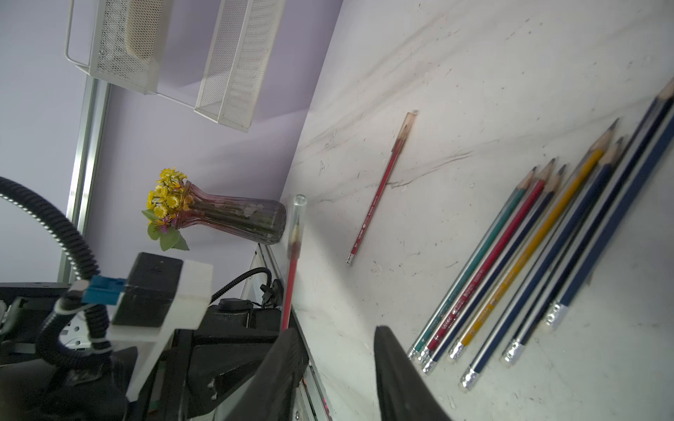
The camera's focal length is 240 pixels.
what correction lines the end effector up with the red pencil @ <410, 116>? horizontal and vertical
Right 91 millimeters, up 51 millimeters.
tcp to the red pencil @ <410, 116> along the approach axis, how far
~236 millimeters.
